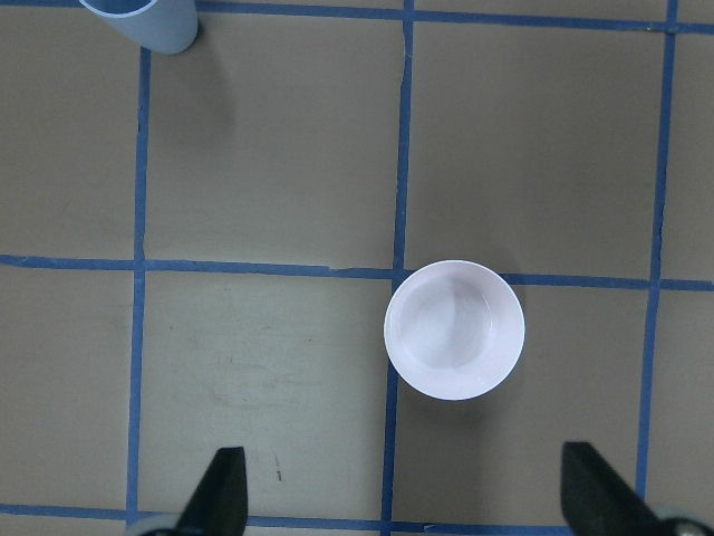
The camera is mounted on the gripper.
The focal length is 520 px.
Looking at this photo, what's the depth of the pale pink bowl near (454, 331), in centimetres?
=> Approximately 47 centimetres.
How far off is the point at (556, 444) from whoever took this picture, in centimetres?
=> Approximately 48 centimetres.
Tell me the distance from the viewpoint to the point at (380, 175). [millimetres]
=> Approximately 473 millimetres.
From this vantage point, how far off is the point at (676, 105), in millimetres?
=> Approximately 472 millimetres.
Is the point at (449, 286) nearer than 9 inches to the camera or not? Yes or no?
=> No.
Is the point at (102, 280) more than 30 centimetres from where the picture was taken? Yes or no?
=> Yes.
